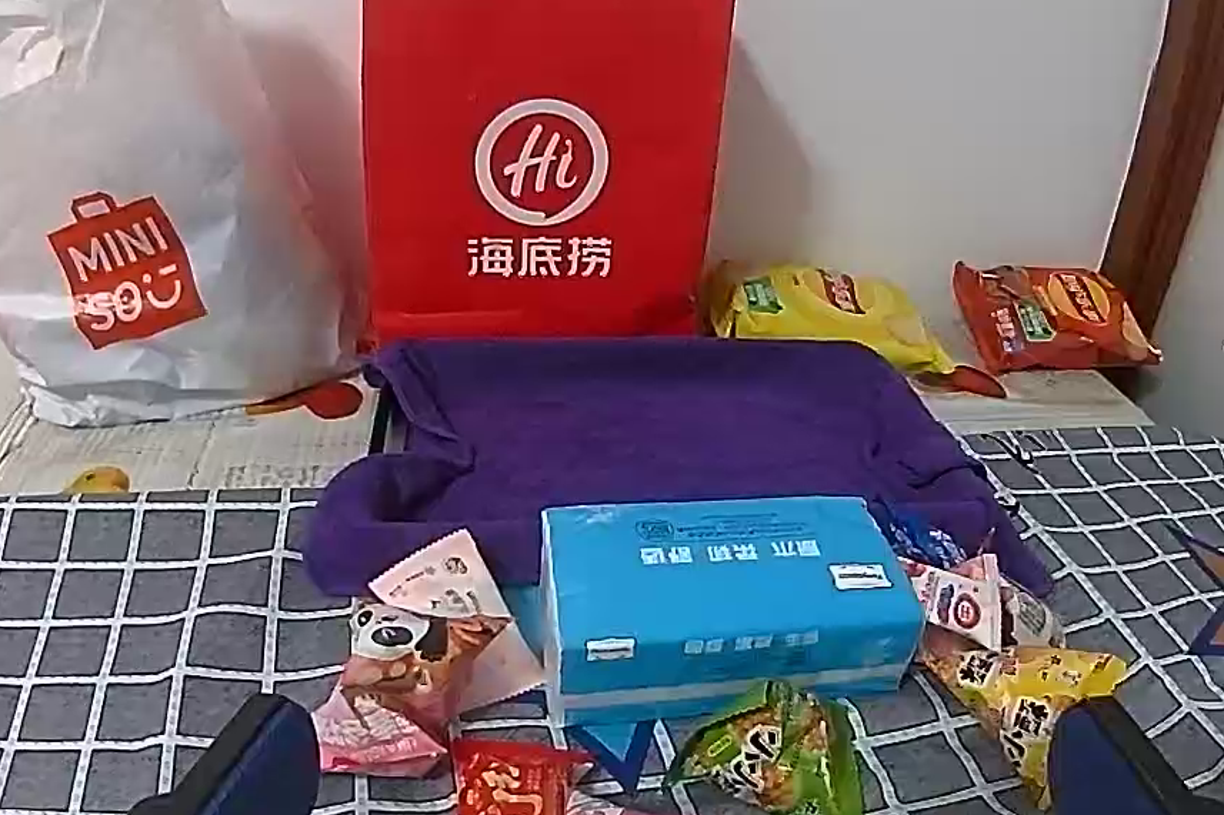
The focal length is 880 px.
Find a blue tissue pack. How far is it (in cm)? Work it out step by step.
Location: (666, 604)
Edge pixels: (544, 615), (917, 601)
Size in the image = √((917 - 544)² + (615 - 601)²) = 373 px
True size ≈ 15.6 cm
Depth = focal length · true size / size in the image = 880 · 15.6 / 373 = 36.8 cm
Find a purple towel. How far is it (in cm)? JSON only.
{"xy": [514, 423], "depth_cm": 54.9}
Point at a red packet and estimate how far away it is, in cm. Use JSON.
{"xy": [506, 784], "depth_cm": 30.2}
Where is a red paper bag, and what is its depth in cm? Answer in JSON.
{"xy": [539, 120], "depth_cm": 51.5}
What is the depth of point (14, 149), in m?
0.376
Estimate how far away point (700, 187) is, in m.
0.558
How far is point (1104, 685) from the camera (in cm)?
32.6
